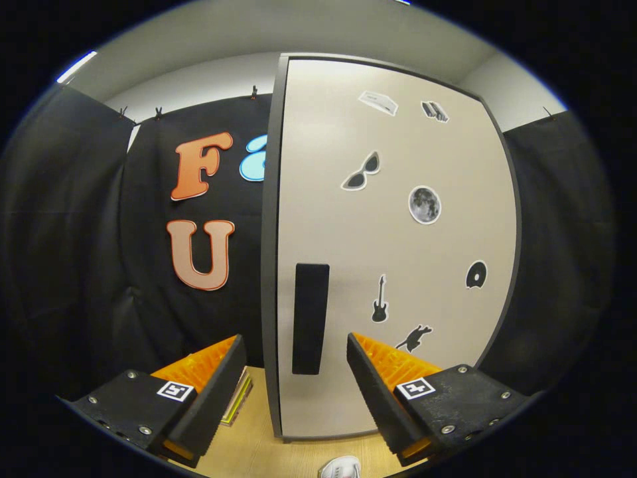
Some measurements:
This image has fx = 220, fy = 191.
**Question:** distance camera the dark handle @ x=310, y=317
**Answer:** Approx. 7.3 inches.

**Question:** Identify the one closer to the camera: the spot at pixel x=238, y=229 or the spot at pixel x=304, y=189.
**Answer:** The spot at pixel x=304, y=189.

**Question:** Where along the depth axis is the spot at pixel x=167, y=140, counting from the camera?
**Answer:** Approx. 29.3 inches.

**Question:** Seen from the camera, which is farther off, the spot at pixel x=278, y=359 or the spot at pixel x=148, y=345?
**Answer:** The spot at pixel x=148, y=345.

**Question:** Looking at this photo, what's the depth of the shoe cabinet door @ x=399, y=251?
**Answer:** Approx. 8.2 inches.

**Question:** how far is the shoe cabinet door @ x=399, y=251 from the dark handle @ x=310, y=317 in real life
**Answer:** Approx. 4.5 inches.

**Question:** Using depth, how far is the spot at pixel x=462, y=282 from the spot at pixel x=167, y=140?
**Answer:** Approx. 46.5 inches.

